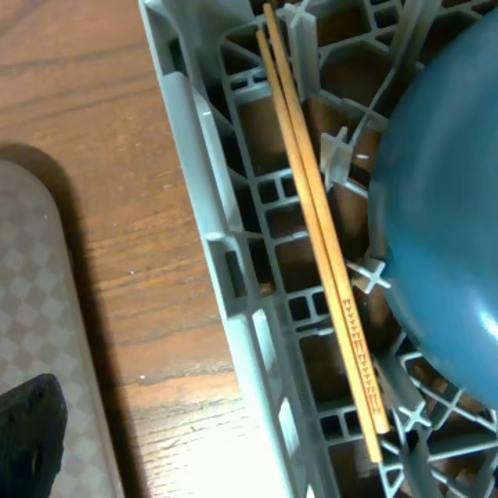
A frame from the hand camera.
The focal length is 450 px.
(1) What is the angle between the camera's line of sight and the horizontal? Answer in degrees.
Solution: 81°
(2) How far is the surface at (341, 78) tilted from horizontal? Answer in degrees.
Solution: 7°
